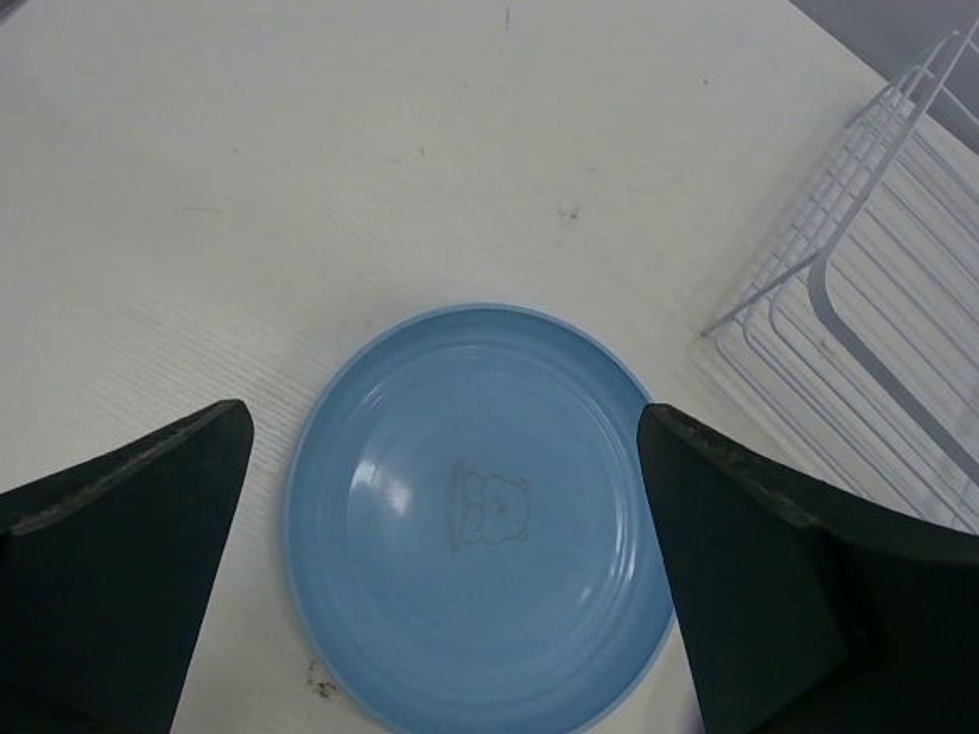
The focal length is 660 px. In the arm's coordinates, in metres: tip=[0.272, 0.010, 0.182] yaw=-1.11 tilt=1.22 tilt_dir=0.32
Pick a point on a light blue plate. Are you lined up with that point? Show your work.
Light blue plate: at (485, 515)
Spot straight below the gripper: (330, 481)
Gap right in the image ≈ 0.075 m
Gap up in the image ≈ -0.013 m
Image right, in the arm's axes = (cos(yaw), sin(yaw)) = (cos(-1.11), sin(-1.11)) = (0.445, -0.896)
Image up, in the arm's axes = (-sin(yaw), cos(yaw)) = (0.896, 0.445)
Move = gap right × image right + gap up × image up = 0.075 × (0.445, -0.896) + (-0.013) × (0.896, 0.445) = (0.022, -0.073) m
Target = tip + move = (0.272, 0.010) + (0.022, -0.073) = (0.294, -0.063) m
Distance to move = √(0.022² + (-0.073)²) = 0.076 m
Lined up (within 0.02 m)? 0.076 ≥ 0.02, so no
